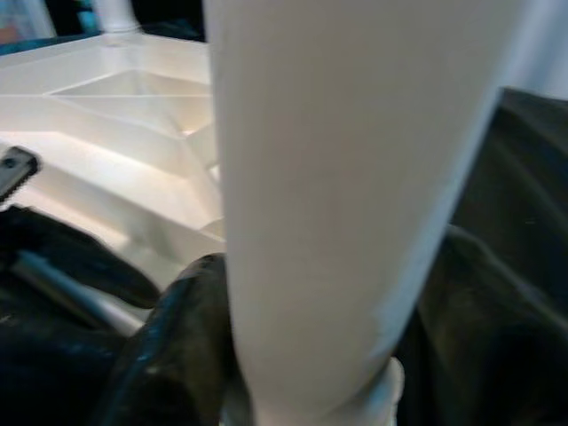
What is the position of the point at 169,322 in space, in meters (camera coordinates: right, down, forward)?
(-0.019, 0.019, 0.060)

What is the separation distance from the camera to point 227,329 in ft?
0.21

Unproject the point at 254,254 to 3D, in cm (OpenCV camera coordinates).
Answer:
(-0.5, 0.7, 5.7)

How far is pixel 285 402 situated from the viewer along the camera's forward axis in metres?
0.07

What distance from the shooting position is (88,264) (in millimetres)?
159

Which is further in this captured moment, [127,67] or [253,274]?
[127,67]

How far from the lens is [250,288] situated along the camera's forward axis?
0.06 meters

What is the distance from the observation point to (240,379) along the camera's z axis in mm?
67

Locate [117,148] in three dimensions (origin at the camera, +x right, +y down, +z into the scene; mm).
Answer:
(-131, -47, 285)

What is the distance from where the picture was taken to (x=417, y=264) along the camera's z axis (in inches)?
2.37

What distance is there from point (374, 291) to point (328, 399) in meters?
0.03

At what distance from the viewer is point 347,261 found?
54 mm

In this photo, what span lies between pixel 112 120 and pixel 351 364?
29.4 centimetres

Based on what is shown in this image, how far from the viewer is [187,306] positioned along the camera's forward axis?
0.06 m

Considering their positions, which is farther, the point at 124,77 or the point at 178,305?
the point at 124,77

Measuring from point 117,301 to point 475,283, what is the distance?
14.6 cm

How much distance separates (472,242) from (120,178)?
244mm

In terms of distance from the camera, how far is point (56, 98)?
30.3cm

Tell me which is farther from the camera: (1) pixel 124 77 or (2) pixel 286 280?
(1) pixel 124 77
